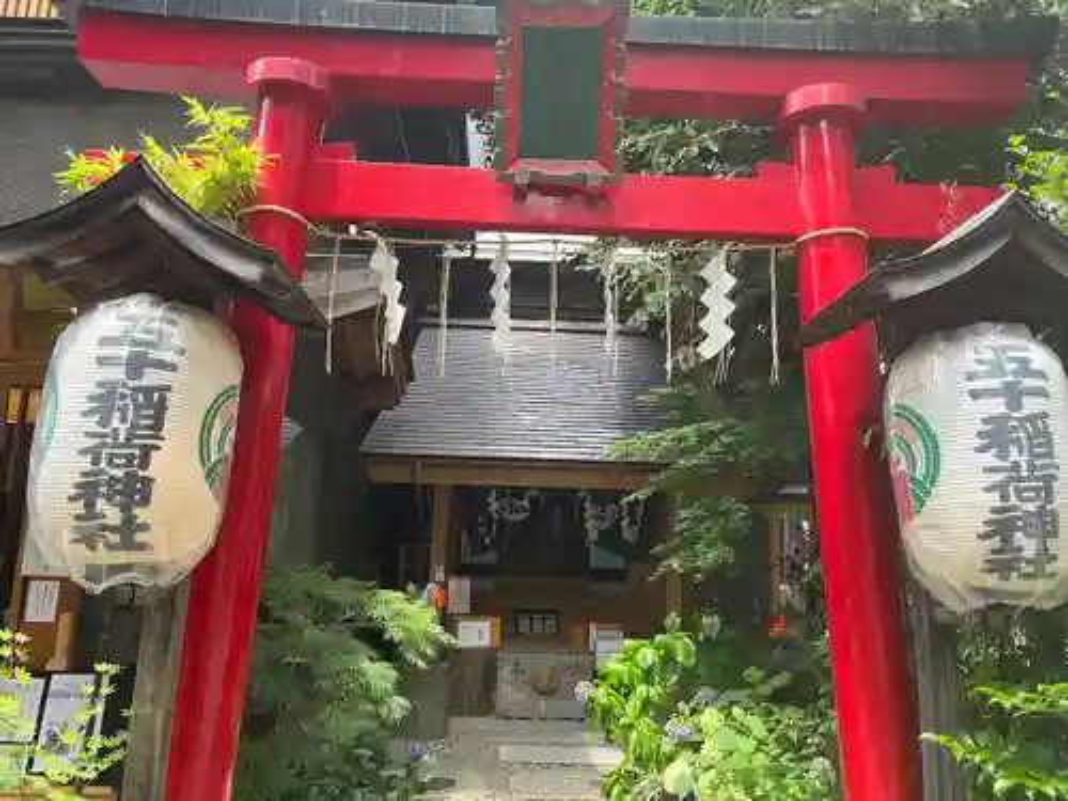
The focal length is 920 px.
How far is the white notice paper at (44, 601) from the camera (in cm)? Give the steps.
Opposite edges: (41, 579), (41, 623)
Actual span ~ 28.6 cm
Span in the image = 623 - 579 = 44 px
Depth = focal length * actual span / span in the image = 920 * 28.6 / 44 = 598.0 cm
